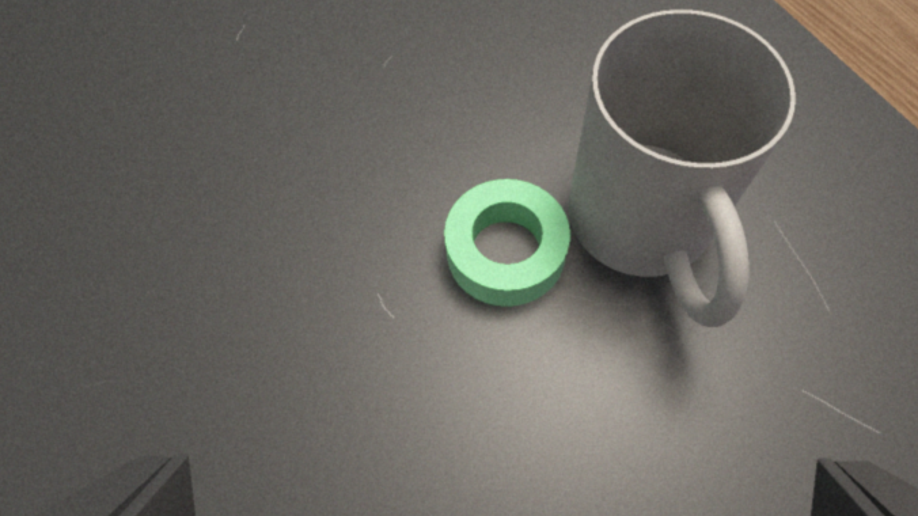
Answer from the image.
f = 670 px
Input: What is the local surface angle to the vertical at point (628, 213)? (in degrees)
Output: 1 deg.
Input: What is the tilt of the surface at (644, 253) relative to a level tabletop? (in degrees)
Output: 89 deg.
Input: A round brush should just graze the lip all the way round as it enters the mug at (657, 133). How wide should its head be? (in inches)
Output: 3 in.
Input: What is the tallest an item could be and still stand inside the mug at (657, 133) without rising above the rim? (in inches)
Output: 3 in.
